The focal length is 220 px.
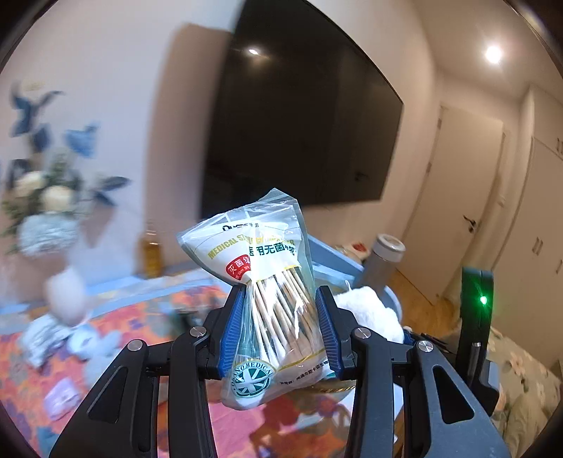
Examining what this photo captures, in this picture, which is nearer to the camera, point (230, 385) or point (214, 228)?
point (230, 385)

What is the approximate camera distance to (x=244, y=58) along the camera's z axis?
0.291 metres

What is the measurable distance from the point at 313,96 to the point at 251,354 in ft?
1.749

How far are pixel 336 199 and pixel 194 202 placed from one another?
463 millimetres

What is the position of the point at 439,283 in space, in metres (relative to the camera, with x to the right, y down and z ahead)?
(1.772, 0.541, 1.875)

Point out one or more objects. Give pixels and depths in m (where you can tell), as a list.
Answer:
- tabletop (141, 317): 0.316 m
- white plush (369, 314)
- swab bag (267, 299): 0.116 m

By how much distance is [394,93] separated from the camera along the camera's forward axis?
0.721 metres

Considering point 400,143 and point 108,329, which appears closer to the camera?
point 108,329

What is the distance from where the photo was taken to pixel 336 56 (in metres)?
0.424

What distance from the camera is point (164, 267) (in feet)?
1.557

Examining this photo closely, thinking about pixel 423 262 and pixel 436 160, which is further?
pixel 423 262

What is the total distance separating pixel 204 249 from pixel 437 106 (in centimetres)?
256.6

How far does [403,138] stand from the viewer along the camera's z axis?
1.164 metres

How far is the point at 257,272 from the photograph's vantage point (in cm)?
12.2

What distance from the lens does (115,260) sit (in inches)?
14.75

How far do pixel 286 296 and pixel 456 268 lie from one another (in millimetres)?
2481

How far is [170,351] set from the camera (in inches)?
2.68

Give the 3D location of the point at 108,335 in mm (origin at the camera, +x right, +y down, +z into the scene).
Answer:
(-272, 160, 235)
